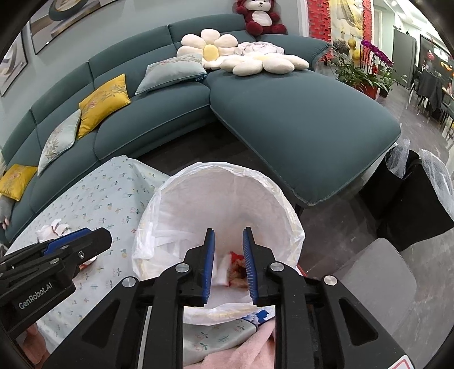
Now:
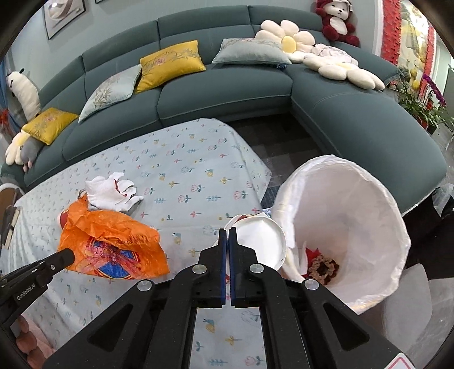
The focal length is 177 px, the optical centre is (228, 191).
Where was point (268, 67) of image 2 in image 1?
[188, 82]
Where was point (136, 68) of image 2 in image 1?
[76, 114]
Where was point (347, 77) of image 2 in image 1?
[263, 68]
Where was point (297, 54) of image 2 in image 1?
[219, 60]
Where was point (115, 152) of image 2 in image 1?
[60, 202]
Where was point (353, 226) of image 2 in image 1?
[258, 222]
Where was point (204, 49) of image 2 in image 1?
[131, 80]
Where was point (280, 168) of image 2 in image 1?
hidden
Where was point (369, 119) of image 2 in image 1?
[282, 104]
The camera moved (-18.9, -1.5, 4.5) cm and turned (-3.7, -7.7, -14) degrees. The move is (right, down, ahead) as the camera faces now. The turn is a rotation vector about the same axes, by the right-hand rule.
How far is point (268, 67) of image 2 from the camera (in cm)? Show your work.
Match in image 1: (188, 82)
Lens distortion: too large to triangulate
Estimated depth ≈ 80.8 cm
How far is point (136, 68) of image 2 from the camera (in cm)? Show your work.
Match in image 1: (76, 114)
Lens distortion: too large to triangulate
Estimated depth ≈ 86.5 cm
